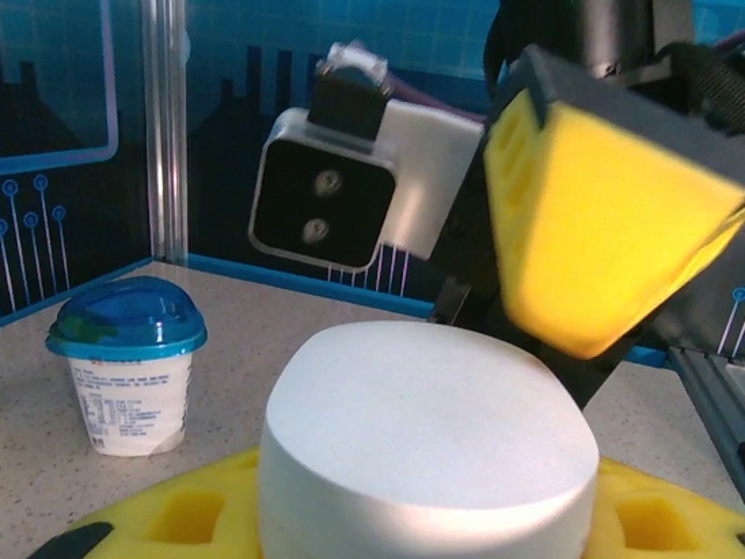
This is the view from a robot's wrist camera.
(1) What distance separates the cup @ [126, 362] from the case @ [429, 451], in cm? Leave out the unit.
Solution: 35.0
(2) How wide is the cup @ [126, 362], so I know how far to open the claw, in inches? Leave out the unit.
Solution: 3.7
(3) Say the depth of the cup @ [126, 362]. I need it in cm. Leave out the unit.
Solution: 34.5
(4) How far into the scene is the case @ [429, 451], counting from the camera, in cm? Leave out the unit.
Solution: 5.3
